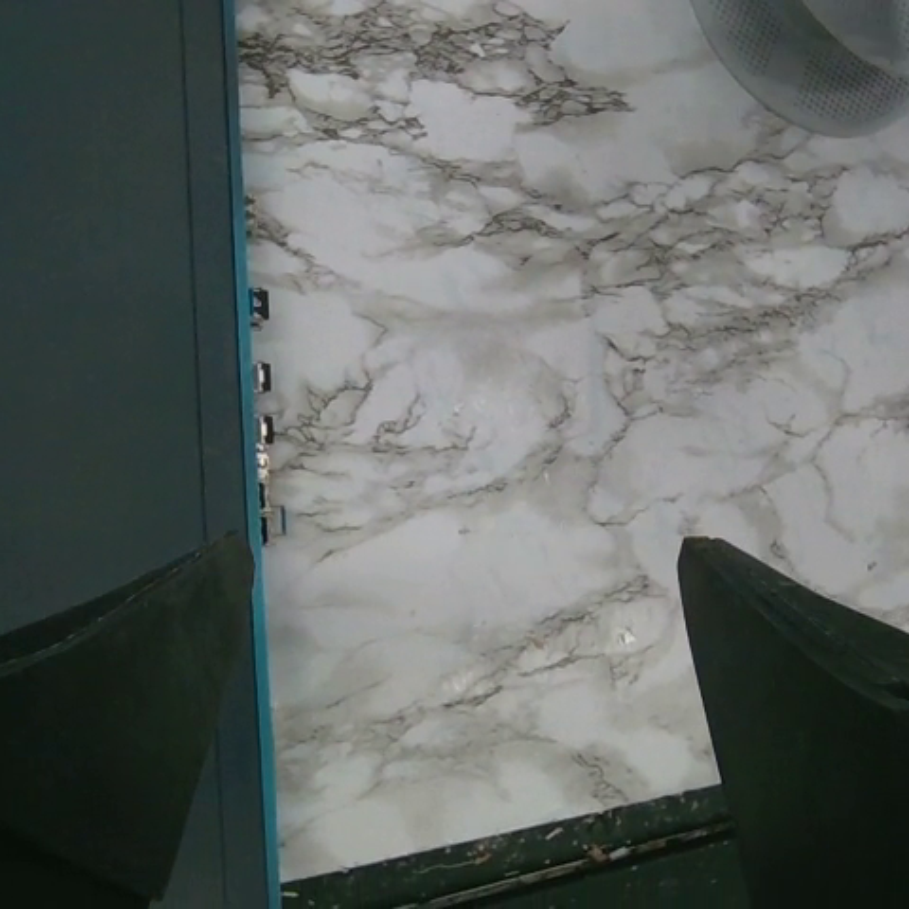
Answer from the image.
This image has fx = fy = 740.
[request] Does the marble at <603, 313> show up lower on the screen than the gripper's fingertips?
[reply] No.
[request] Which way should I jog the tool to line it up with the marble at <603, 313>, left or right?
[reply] With the gripper as reference, the marble at <603, 313> sits to the right.
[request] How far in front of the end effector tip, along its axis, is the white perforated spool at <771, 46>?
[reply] The fingertips would draw level with the white perforated spool at <771, 46> after a forward move of 40.0 centimeters.
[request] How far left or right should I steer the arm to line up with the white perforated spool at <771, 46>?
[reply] The lateral shift required before the jaws line up with the white perforated spool at <771, 46> is 17.1 centimeters right.
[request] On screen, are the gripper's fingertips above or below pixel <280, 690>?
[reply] The gripper's fingertips appear above pixel <280, 690> in the photo.
